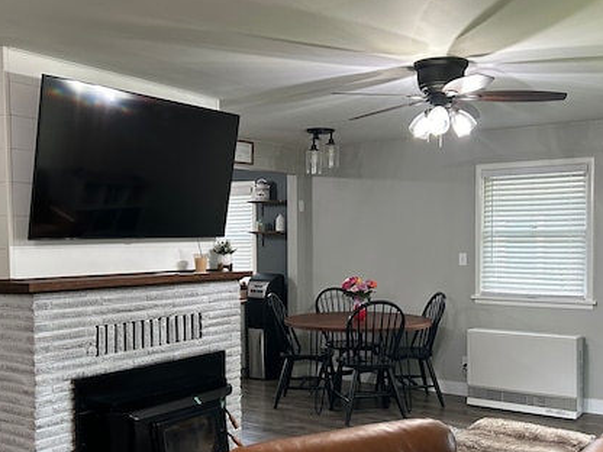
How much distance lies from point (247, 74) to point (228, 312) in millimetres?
1522

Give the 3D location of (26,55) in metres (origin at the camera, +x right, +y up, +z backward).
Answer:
(-1.35, 0.83, -3.43)

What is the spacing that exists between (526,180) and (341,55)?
2.83 metres

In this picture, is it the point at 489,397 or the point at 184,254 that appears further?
the point at 489,397

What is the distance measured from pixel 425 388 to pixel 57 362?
346 cm

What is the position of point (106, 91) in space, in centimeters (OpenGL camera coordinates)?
(-99, 68, -352)

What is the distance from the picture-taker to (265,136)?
20.0 ft

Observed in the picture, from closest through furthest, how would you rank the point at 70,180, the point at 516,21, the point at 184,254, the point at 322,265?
the point at 516,21
the point at 70,180
the point at 184,254
the point at 322,265

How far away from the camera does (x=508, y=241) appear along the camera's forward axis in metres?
5.70

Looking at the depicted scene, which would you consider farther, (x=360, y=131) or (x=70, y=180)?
(x=360, y=131)

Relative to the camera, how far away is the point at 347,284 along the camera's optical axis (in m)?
5.71

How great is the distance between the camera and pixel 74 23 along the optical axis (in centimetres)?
296

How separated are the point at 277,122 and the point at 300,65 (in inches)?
69.8

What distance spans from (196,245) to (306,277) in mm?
2624

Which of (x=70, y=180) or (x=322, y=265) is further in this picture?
(x=322, y=265)

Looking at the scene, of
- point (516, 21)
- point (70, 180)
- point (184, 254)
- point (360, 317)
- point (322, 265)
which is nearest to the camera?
point (516, 21)

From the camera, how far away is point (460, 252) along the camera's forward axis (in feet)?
19.4

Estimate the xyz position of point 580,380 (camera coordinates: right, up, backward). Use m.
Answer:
(2.21, -1.22, -5.16)

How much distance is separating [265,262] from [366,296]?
195 centimetres

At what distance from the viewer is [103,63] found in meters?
3.59

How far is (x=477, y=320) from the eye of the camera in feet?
19.0

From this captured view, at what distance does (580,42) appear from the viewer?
3.17 metres

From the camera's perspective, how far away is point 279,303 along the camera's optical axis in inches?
233
